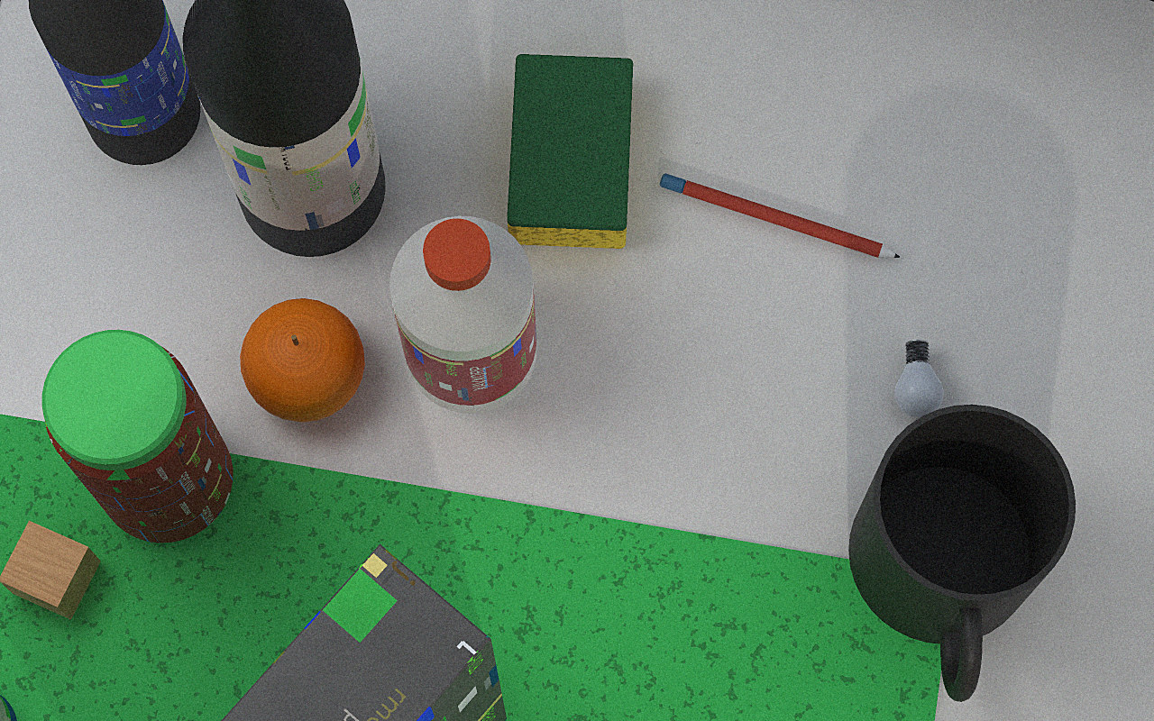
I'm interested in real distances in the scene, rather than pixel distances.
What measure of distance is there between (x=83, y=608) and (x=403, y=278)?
23.9cm

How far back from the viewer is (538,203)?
122.6cm

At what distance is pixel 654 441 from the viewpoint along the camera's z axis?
1.225 metres

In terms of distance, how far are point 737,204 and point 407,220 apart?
0.557ft

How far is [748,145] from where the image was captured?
50.04 inches

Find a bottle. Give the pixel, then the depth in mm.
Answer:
(465, 313), 1114 mm

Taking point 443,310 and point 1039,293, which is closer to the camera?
point 443,310

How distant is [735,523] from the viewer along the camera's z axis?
1212 mm

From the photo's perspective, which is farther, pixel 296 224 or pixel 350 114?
pixel 296 224

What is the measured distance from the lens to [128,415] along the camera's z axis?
3.510ft

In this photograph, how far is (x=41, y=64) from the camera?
1285 mm

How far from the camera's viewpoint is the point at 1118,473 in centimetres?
121.9

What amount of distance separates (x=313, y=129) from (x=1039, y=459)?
36.6 cm

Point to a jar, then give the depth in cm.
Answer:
(137, 435), 106.7 cm

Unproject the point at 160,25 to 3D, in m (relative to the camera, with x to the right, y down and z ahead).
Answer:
(-0.198, -0.159, 1.159)

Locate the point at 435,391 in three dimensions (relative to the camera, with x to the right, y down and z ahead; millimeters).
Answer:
(-70, 15, 1205)

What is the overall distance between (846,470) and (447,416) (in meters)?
0.201

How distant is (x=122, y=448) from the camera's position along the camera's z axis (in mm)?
1066

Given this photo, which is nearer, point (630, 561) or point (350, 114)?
point (350, 114)
